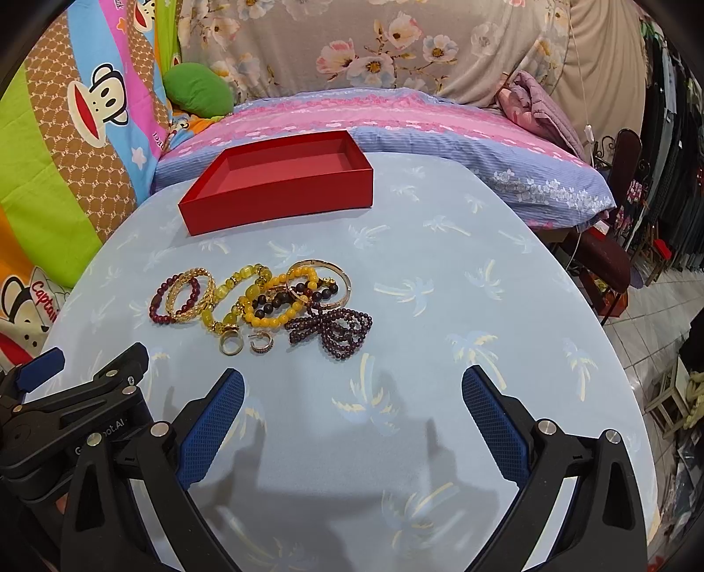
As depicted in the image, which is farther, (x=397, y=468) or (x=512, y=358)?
(x=512, y=358)

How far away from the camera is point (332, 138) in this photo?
18.01 inches

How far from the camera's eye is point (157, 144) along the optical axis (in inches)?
19.10

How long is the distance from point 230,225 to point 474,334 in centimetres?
29.5

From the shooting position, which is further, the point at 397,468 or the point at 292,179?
the point at 292,179

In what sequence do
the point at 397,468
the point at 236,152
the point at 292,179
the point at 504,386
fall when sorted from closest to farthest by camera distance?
the point at 397,468, the point at 504,386, the point at 292,179, the point at 236,152

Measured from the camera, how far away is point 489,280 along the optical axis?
0.234 meters

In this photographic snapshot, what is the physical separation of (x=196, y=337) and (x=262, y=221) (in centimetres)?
17.1

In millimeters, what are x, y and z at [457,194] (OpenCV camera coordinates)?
(150, -145, 353)

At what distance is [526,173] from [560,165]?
17.1 centimetres

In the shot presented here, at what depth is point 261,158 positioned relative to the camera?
1.522ft

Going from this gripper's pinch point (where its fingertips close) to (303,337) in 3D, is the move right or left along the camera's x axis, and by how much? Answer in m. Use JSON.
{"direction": "left", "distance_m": 0.037}

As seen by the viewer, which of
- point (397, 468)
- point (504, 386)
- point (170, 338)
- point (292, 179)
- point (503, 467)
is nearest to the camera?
point (503, 467)

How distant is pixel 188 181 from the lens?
46.3 cm

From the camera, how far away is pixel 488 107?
0.957 metres

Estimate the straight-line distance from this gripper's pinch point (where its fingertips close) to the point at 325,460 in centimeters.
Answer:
6.3

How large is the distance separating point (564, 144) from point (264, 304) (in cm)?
120.7

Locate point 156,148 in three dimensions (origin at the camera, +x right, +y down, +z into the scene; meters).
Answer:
(-0.499, -0.376, 0.481)

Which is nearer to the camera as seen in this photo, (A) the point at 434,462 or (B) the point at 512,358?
(A) the point at 434,462

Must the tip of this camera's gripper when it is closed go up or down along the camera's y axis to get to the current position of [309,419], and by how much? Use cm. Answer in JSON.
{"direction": "down", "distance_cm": 4.0}

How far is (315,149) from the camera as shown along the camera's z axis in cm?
46.8

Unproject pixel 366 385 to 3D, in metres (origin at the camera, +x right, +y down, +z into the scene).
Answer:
(0.009, 0.058, 0.172)

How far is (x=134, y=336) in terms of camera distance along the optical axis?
7.78 inches

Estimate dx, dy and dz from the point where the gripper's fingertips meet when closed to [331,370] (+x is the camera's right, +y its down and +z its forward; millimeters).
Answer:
(-16, 14, 51)

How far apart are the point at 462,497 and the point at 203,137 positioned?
91.3 cm

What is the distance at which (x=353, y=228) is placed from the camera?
0.294 meters

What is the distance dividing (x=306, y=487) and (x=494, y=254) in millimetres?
269
